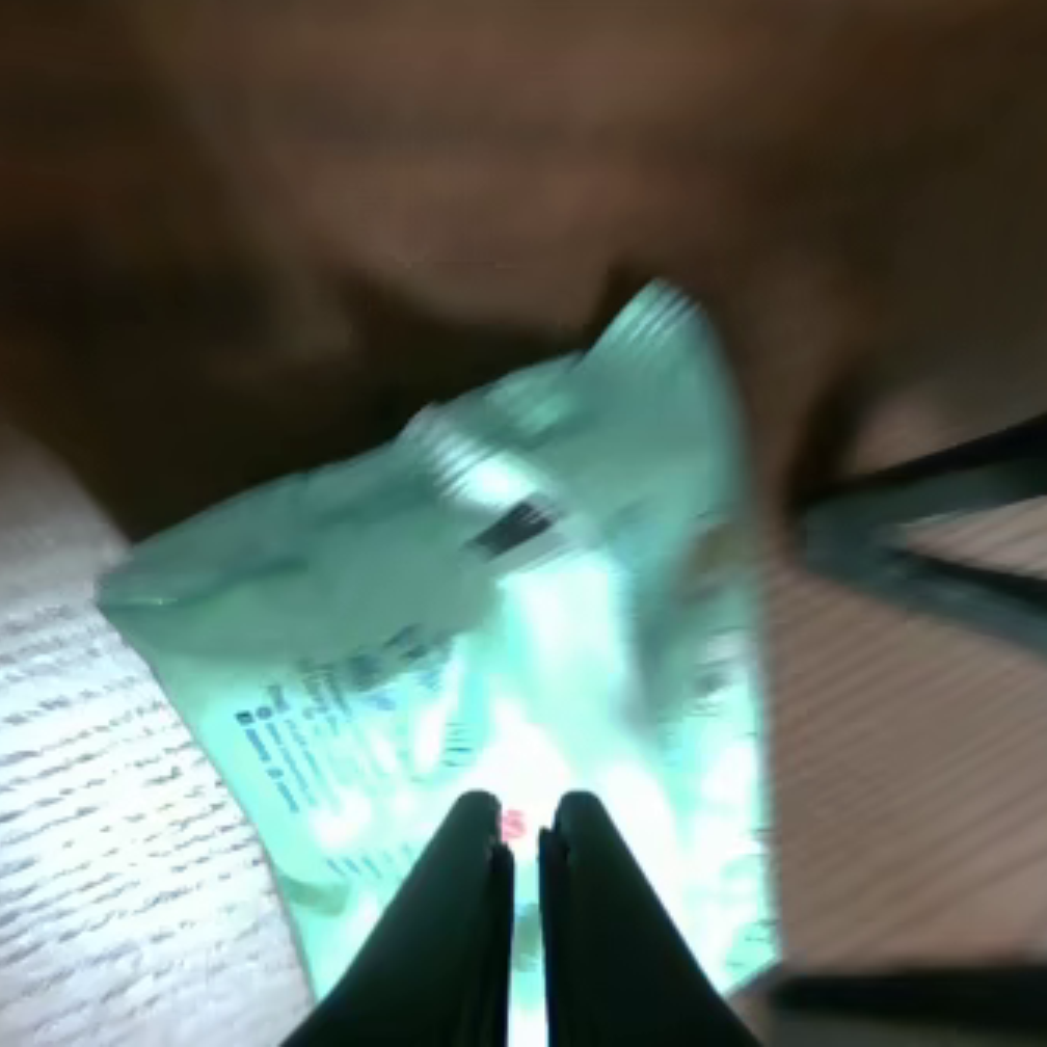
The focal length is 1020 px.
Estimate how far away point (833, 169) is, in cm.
15.5
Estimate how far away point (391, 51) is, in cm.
11.9
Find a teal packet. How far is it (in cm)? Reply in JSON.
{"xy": [450, 621], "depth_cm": 11.6}
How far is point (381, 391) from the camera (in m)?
0.131
